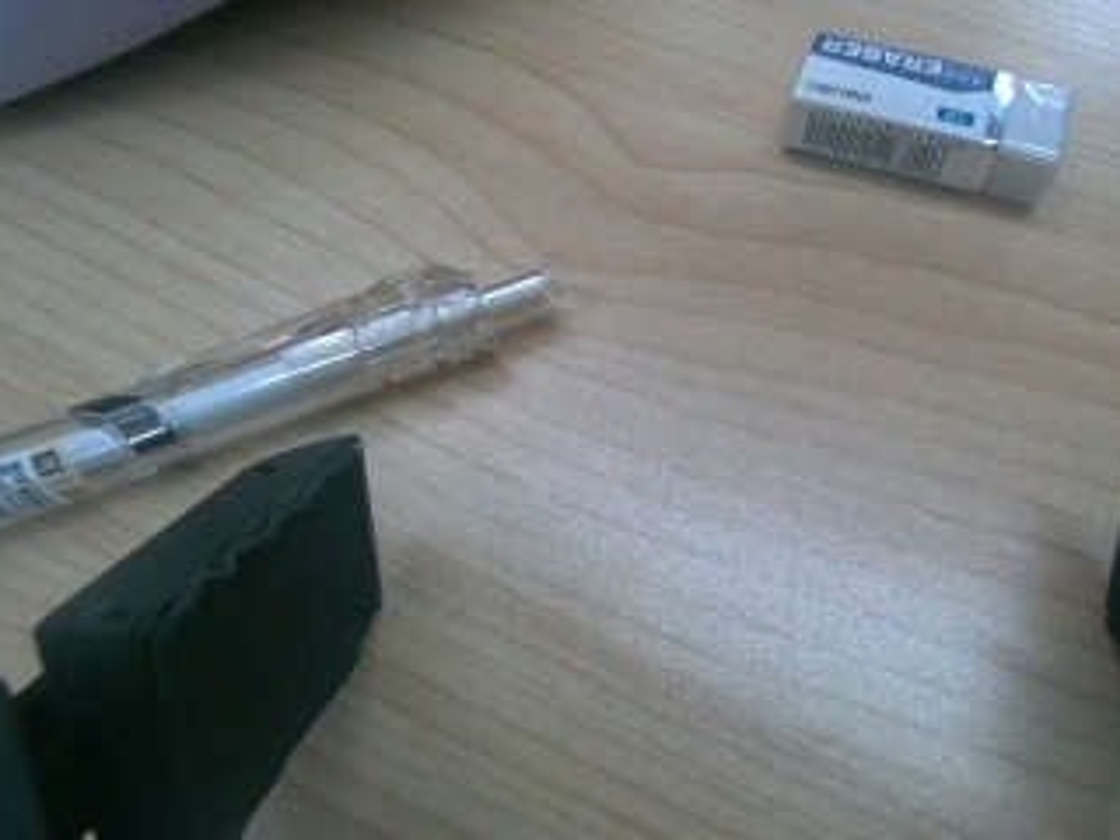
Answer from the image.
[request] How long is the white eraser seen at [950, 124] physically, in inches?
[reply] ~1.7 inches
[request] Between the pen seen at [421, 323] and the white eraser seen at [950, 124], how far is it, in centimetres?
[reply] ~8.6 centimetres
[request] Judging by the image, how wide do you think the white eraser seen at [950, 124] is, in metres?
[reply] ~0.019 metres
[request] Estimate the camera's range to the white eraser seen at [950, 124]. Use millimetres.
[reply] ~120 millimetres
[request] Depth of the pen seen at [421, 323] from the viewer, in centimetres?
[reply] ~10.5 centimetres
